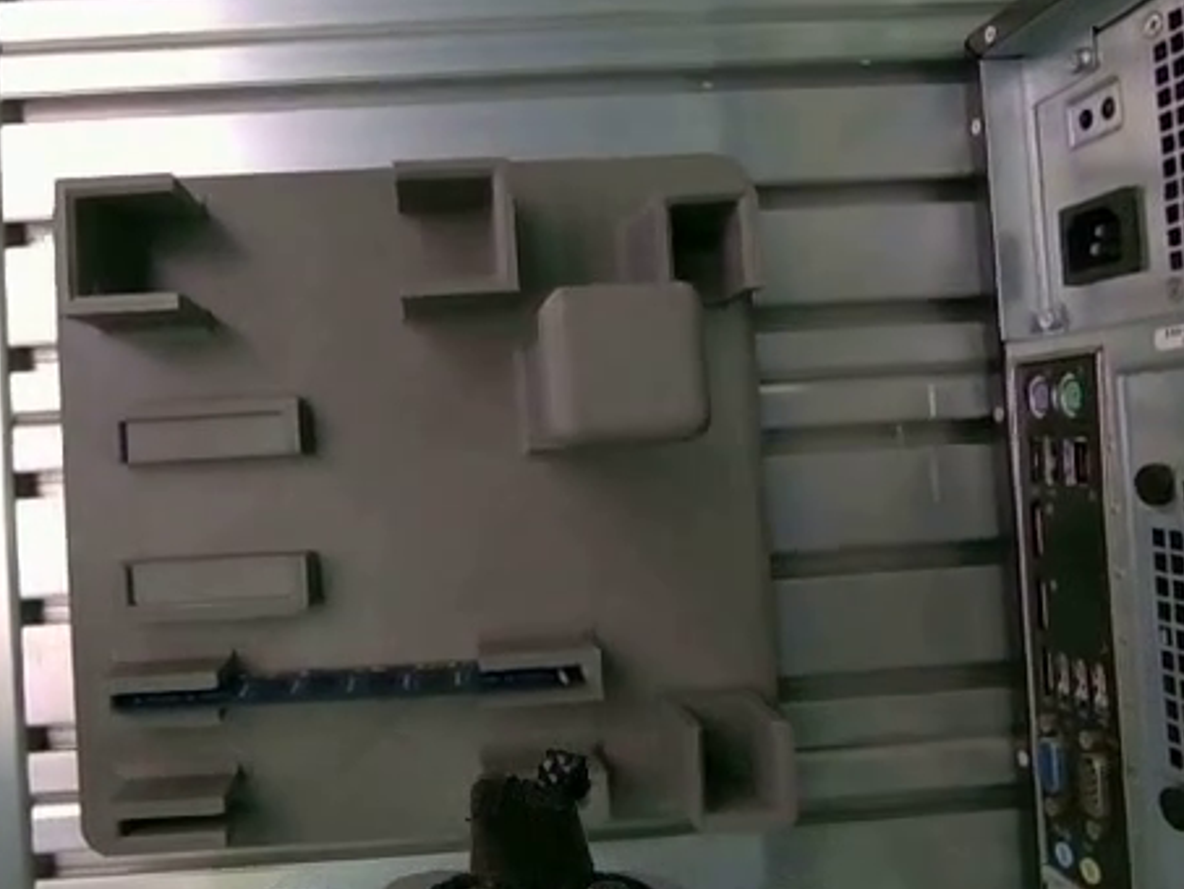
How wide must the gripper open to fit around the grey slotted holder block at (424, 414)? Reply in plain English.
The span of the grey slotted holder block at (424, 414) from edge to edge is 21.5 cm.
Guess how far the grey slotted holder block at (424, 414) is from the lens. Reply in plain English.
In this image, the depth of the grey slotted holder block at (424, 414) is roughly 32.2 cm.
